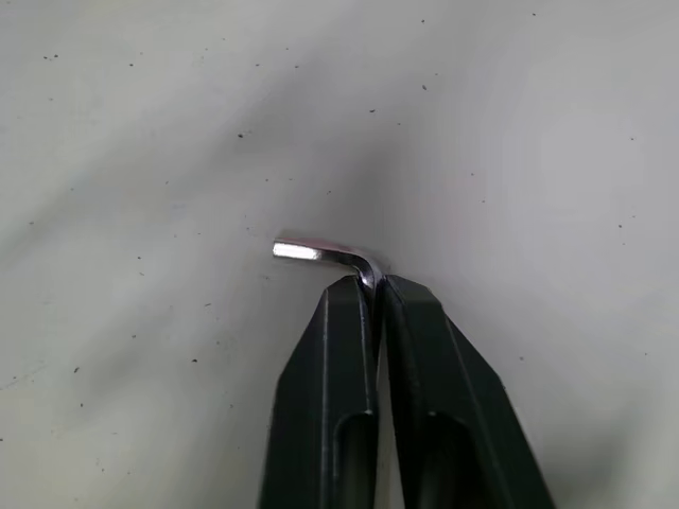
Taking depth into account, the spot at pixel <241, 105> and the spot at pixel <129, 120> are 0.031m apart.
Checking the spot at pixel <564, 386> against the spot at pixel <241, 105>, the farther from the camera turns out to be the spot at pixel <241, 105>.
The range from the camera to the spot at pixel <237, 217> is 0.108m.
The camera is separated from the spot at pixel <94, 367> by 0.096m.
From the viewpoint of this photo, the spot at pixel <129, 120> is 0.116m away.
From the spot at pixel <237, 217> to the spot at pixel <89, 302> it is 0.041m.
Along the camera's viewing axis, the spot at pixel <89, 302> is 0.100m out.
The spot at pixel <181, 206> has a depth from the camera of 0.108m.
